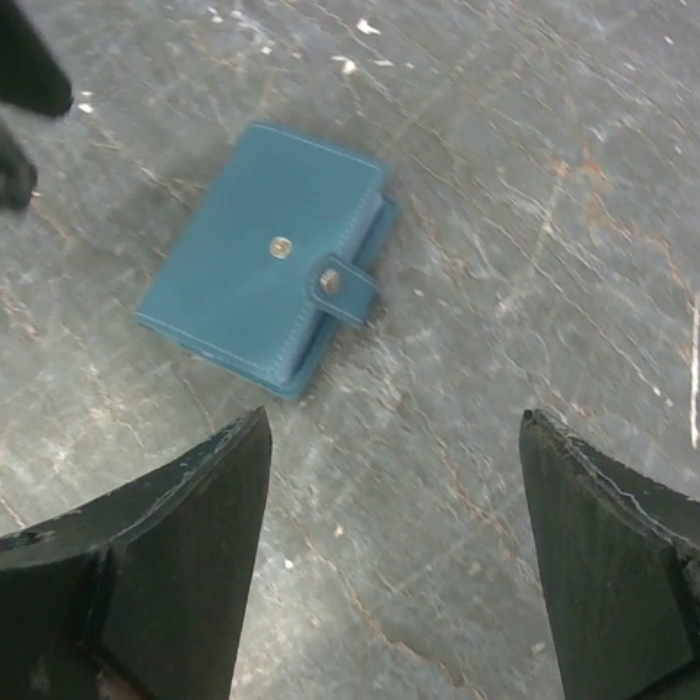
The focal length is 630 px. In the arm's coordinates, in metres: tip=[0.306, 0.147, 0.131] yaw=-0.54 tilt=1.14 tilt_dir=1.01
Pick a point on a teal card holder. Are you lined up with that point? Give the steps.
Teal card holder: at (258, 279)
Going straight down, the gripper lands at: (382, 464)
Offset right in the image ≈ -0.051 m
Offset up in the image ≈ 0.072 m
Image right, in the arm's axes = (cos(yaw), sin(yaw)) = (cos(-0.54), sin(-0.54)) = (0.858, -0.514)
Image up, in the arm's axes = (-sin(yaw), cos(yaw)) = (0.514, 0.858)
Move = offset right * image right + offset up * image up = -0.051 * (0.858, -0.514) + 0.072 * (0.514, 0.858) = (-0.007, 0.088) m
New position = tip + move = (0.306, 0.147) + (-0.007, 0.088) = (0.299, 0.235) m
Length of the move = sqrt((-0.007)^2 + 0.088^2) = 0.088 m
Lined up (within 0.02 m)? 0.088 >= 0.02, so no
